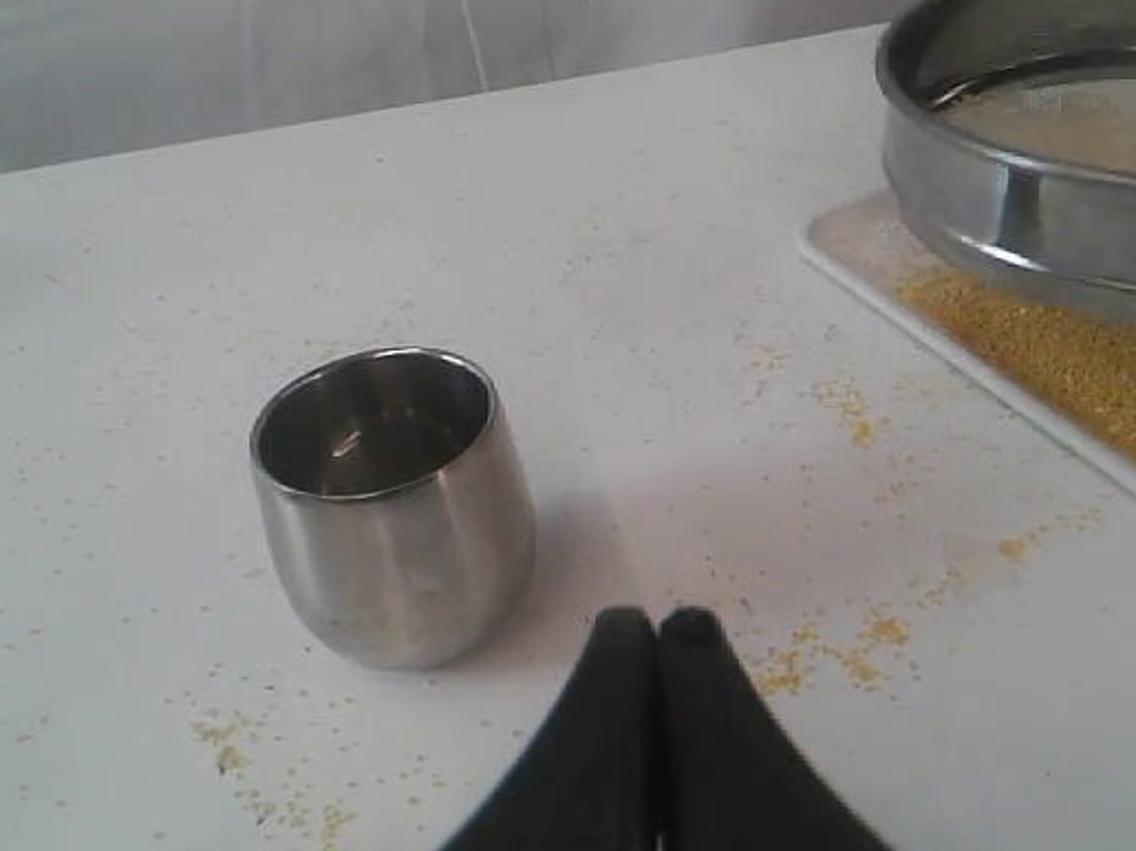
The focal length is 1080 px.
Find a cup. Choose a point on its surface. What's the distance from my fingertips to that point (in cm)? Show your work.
Where the fingertips would meet: pixel (655, 689), depth ≈ 12.0 cm
Cup: pixel (391, 497), depth ≈ 26.3 cm
Ahead = object depth - fingertip depth = 26.3 - 12.0 = 14.3 cm
Right of the fingertips ≈ -6.2 cm
Down from the fingertips ≈ -0.8 cm
Straight-line distance = sqrt(ahead^2 + right^2 + down^2) = sqrt(14.3^2 + (-6.2)^2 + (-0.8)^2) = 15.6 cm
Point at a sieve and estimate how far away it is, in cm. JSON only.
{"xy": [1130, 217], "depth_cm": 31.6}
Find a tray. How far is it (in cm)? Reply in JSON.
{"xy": [1020, 371], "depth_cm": 41.2}
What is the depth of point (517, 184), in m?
0.58
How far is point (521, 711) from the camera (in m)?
0.30
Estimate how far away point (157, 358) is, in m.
0.46
